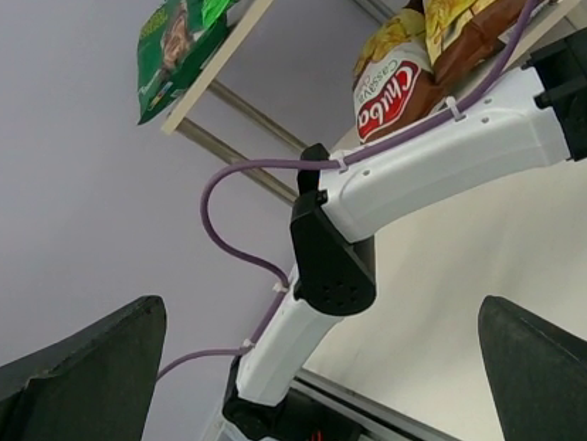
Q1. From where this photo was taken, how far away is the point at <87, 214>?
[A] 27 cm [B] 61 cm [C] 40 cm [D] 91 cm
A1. [D]

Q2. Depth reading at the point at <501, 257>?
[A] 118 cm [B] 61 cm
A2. [B]

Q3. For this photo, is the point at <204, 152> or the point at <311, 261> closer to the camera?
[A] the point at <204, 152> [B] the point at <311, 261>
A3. [B]

